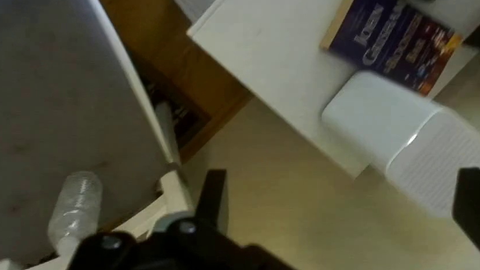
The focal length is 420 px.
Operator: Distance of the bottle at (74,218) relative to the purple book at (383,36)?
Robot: Around 495 millimeters
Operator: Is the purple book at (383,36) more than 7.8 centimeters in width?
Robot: Yes
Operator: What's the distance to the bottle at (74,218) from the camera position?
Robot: Around 588 millimeters
